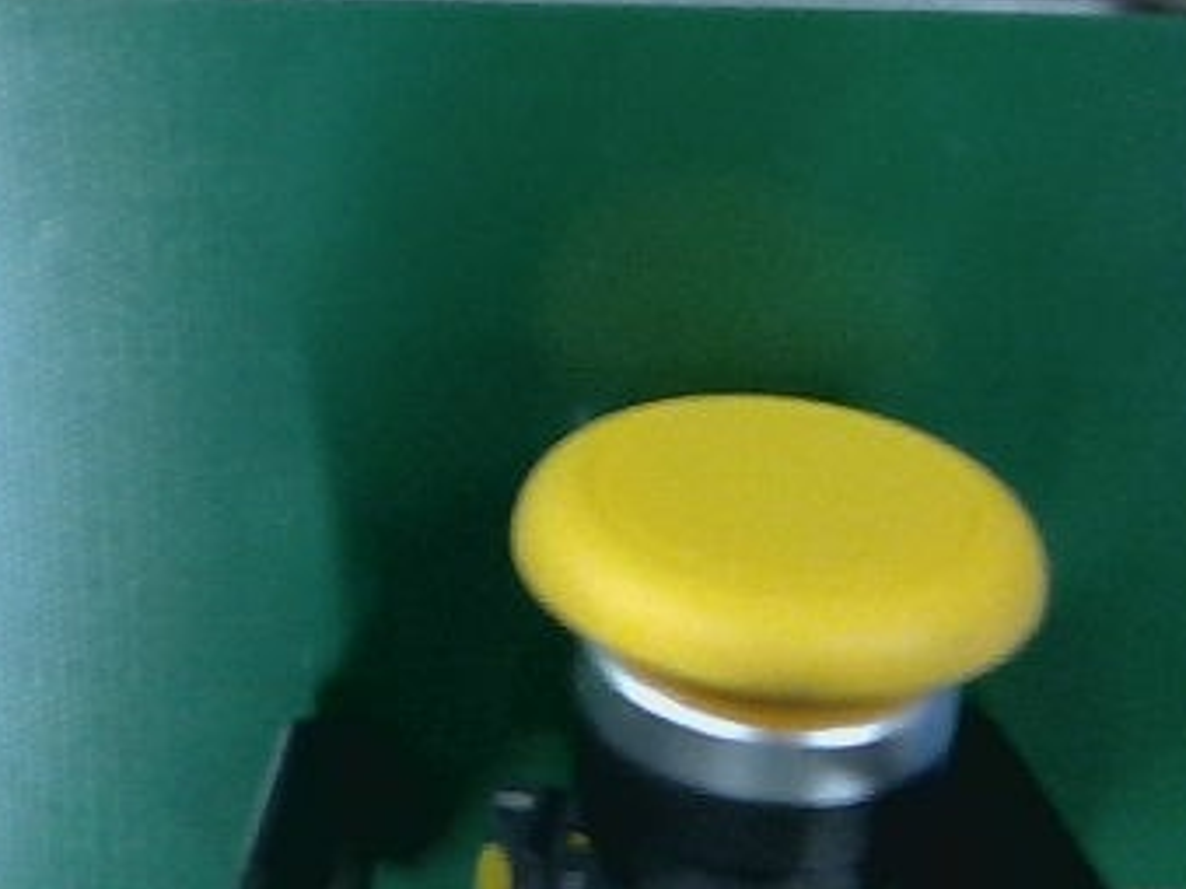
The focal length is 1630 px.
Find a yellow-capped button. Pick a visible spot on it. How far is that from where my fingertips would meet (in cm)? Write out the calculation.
Where the fingertips would meet: pixel (637, 806), depth ≈ 16.0 cm
Yellow-capped button: pixel (795, 561), depth ≈ 11.6 cm
Forward = object depth − fingertip depth = 11.6 − 16.0 = -4.4 cm
Right of the fingertips ≈ 0.8 cm
Down from the fingertips ≈ -3.3 cm
Distance = √(forward² + right² + down²) = √((-4.4)² + 0.8² + (-3.3)²) = 5.6 cm
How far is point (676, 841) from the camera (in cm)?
11.9
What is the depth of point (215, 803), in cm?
15.4
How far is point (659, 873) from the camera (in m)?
0.12
